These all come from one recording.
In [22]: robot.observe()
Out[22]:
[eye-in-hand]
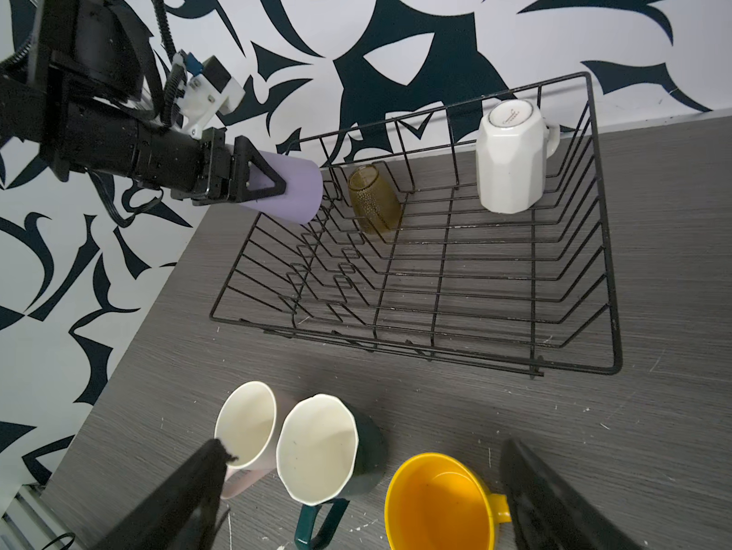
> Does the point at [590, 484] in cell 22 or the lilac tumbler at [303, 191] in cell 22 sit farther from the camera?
the lilac tumbler at [303, 191] in cell 22
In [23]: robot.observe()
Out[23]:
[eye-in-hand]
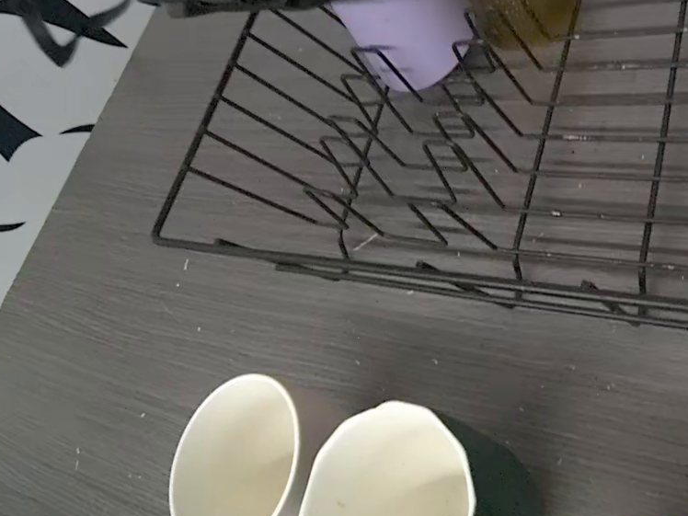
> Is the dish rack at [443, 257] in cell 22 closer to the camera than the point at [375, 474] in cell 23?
no
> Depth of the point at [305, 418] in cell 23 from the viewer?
32.4 cm
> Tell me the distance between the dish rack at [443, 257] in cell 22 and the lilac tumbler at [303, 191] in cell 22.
21.5 cm
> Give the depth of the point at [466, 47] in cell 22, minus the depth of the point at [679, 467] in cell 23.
16.9 cm
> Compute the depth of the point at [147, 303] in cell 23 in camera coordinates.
60.9 cm
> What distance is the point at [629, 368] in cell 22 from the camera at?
30.8 cm
